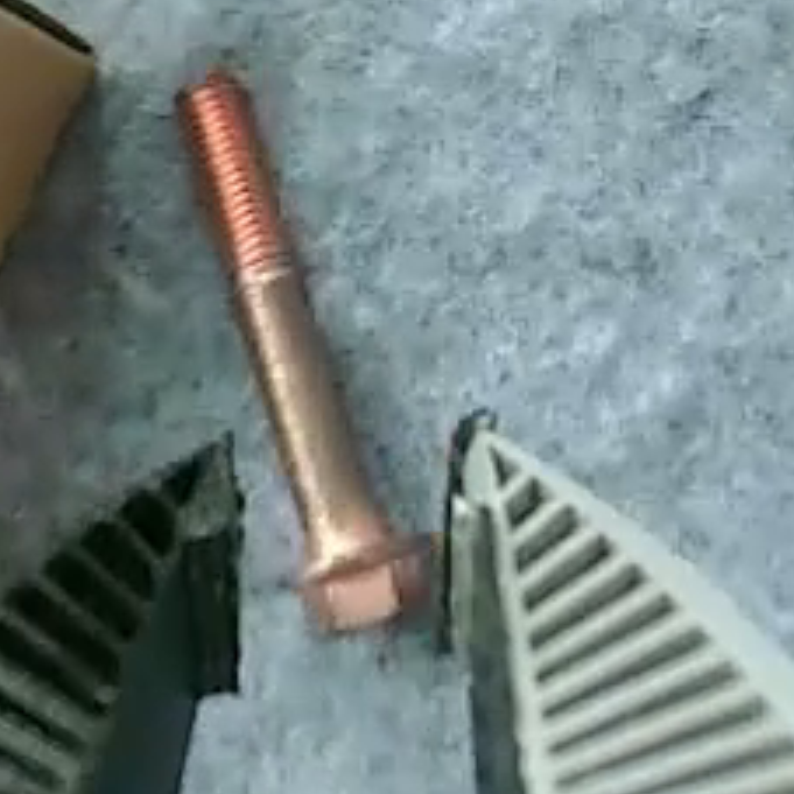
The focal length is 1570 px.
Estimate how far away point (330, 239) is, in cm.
21.3
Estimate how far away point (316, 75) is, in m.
0.216
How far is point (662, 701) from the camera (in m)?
0.097
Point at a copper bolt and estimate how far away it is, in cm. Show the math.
Location: (362, 568)
Edge pixels: (233, 77), (374, 622)
Apparent span = √((374 - 233)² + (622 - 77)²) = 563 px
Actual span ≈ 7.5 cm
Distance = focal length · actual span / apparent span = 1570 · 7.5 / 563 = 20.9 cm
